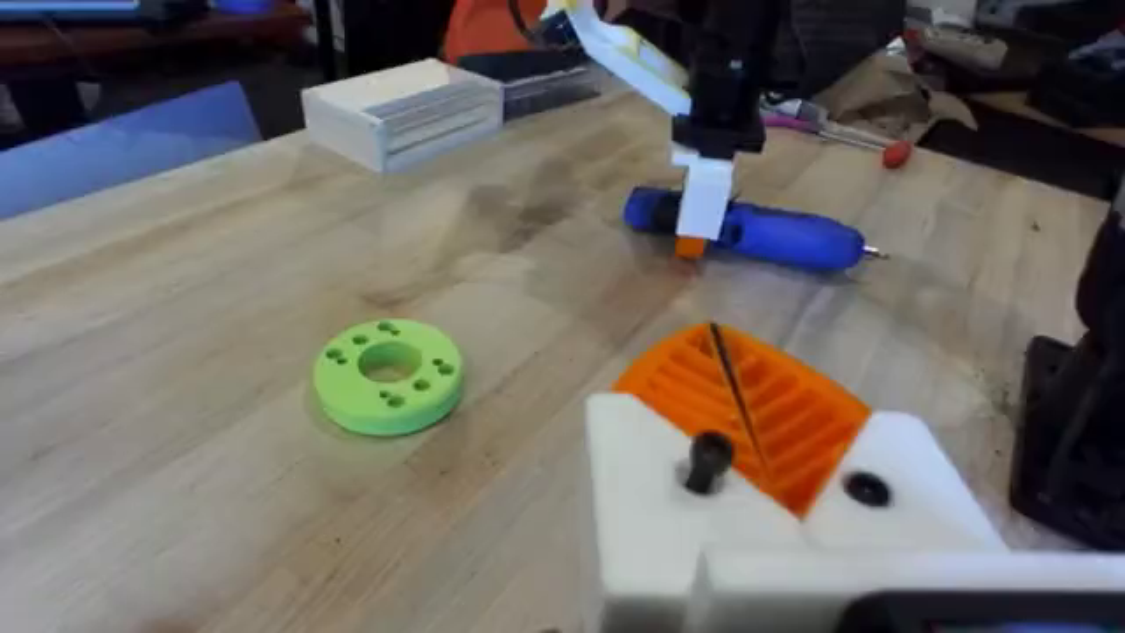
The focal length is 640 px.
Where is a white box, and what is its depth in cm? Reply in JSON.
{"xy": [396, 115], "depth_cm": 62.6}
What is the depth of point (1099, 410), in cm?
34.7
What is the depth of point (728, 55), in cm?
44.3
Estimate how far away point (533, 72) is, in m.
0.79
